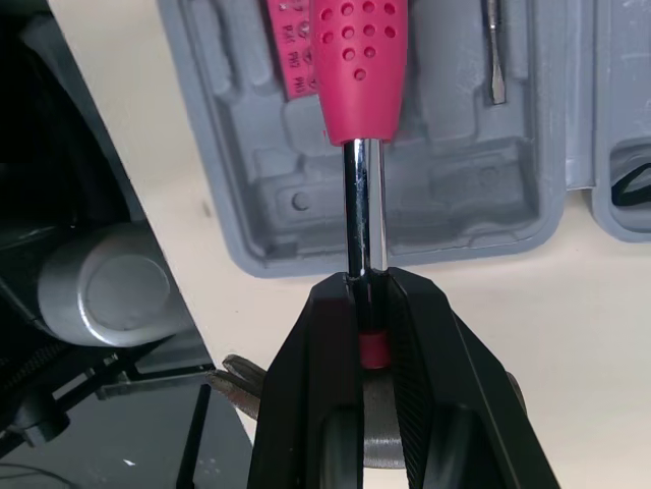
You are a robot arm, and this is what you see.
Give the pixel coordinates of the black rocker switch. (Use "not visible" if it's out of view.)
not visible
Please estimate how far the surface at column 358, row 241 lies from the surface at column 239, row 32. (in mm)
93
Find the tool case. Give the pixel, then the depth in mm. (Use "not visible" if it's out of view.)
column 458, row 172, 141 millimeters
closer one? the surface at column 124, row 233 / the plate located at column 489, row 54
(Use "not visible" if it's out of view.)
not visible
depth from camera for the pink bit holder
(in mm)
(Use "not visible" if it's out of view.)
132
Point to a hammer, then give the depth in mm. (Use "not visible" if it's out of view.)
column 358, row 62, 87 millimeters
